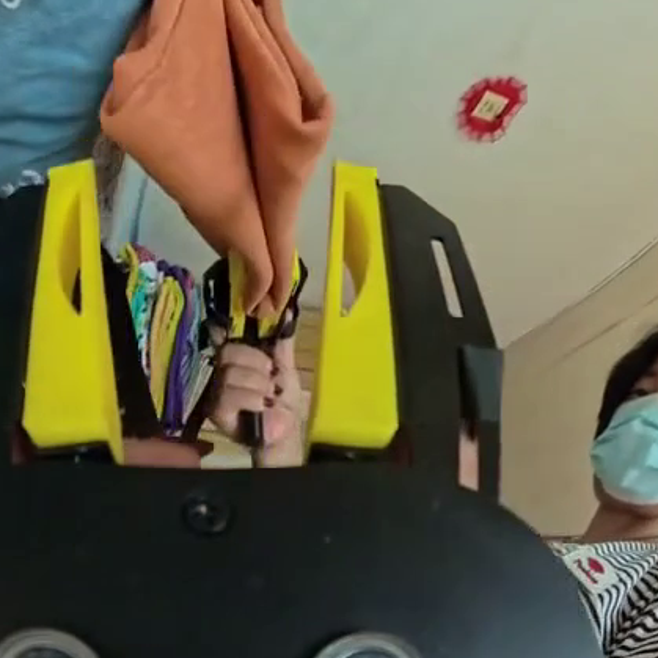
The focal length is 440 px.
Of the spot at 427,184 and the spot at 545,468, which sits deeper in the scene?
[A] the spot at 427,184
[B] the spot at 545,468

B

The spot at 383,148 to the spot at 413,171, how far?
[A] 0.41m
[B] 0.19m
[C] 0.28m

B

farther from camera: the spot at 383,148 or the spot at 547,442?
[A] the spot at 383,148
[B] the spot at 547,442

B

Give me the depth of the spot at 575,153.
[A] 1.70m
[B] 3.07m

A

